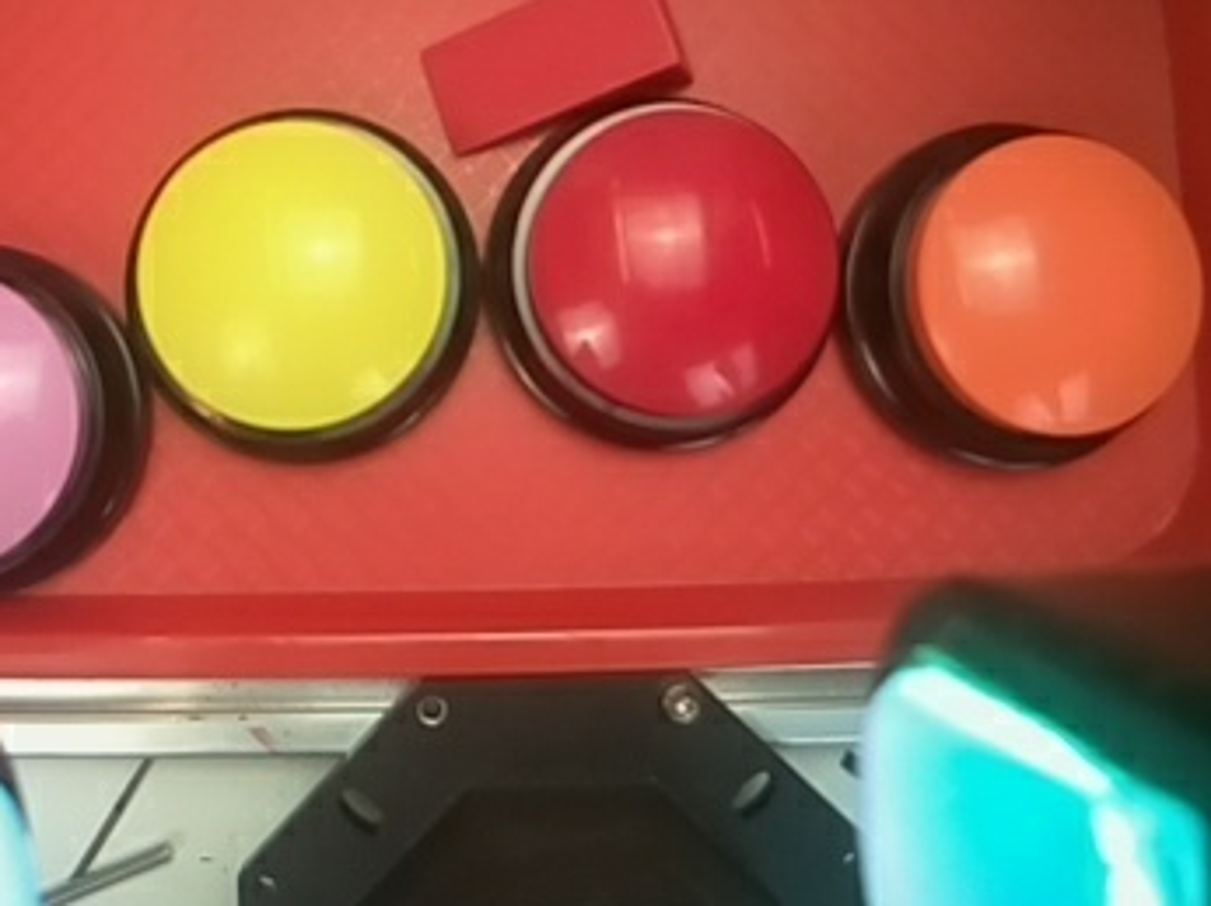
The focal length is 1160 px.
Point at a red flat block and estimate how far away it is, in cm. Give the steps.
Location: (554, 57)
Edge pixels: (432, 96), (671, 17)
Size in the image = √((671 - 432)² + (96 - 17)²) = 252 px
True size ≈ 6.3 cm
Depth = focal length × true size / size in the image = 1160 × 6.3 / 252 = 29.0 cm
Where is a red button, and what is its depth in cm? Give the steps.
Location: (677, 260)
Edge pixels: (672, 103), (672, 442)
Size in the image = 442 - 103 = 339 px
True size ≈ 8.0 cm
Depth = focal length × true size / size in the image = 1160 × 8.0 / 339 = 27.4 cm
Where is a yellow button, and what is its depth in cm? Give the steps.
Location: (299, 281)
Edge pixels: (180, 404), (422, 161)
Size in the image = √((422 - 180)² + (404 - 161)²) = 343 px
True size ≈ 7.9 cm
Depth = focal length × true size / size in the image = 1160 × 7.9 / 343 = 26.7 cm
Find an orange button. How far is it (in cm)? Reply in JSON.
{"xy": [1044, 285], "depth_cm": 26.3}
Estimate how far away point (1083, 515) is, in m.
0.296
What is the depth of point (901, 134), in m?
0.302
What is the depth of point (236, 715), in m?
0.288
